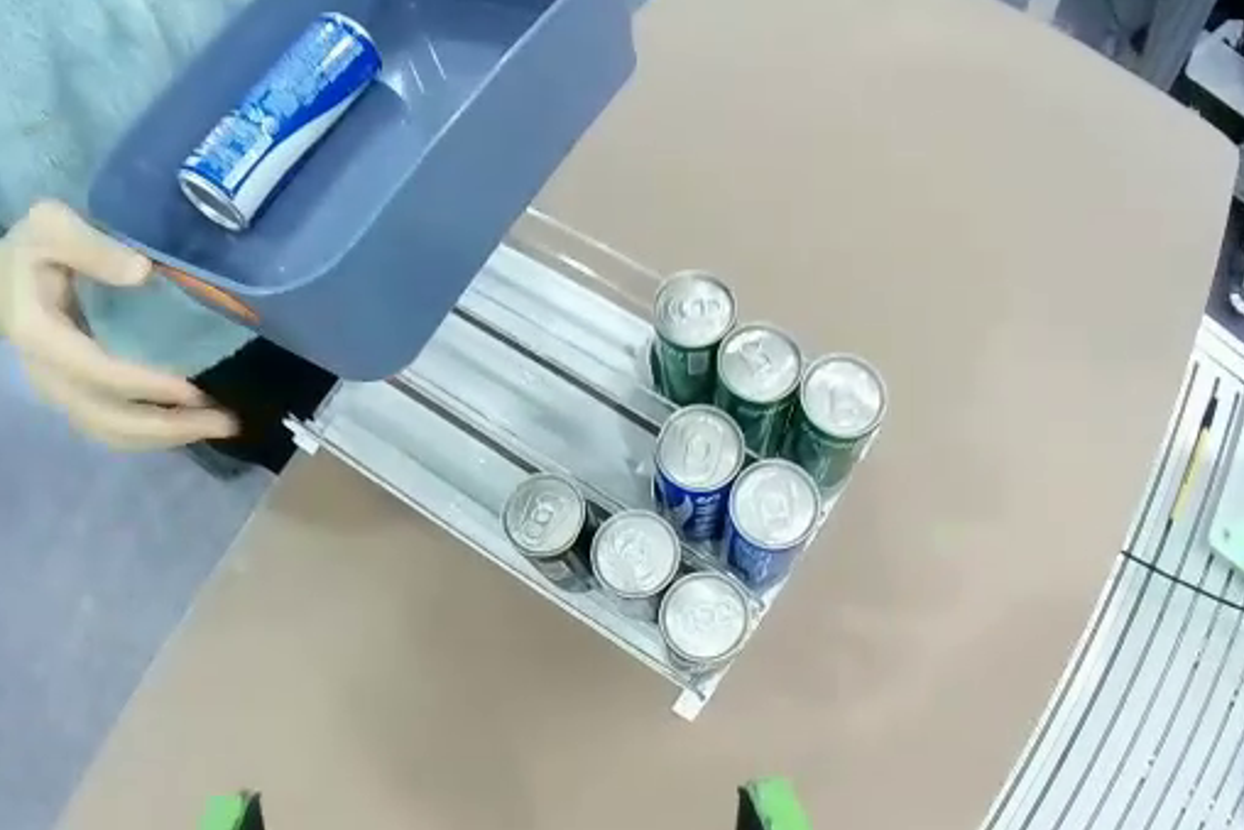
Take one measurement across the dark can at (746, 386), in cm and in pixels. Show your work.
Physical size ≈ 4.5 cm
Endpoints: (717, 379), (791, 397)
Apparent size = √((791 − 717)² + (397 − 379)²) = 76 px
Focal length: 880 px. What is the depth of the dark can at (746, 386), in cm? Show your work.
Depth = focal length × physical size / apparent size = 880 × 4.5 / 76 = 52.1 cm
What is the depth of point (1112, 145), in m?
0.622
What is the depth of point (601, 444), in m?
0.651
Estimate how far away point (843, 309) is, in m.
0.638
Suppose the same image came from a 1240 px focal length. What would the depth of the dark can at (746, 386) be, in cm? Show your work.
Depth = focal length × physical size / apparent size = 1240 × 4.5 / 76 = 73.4 cm
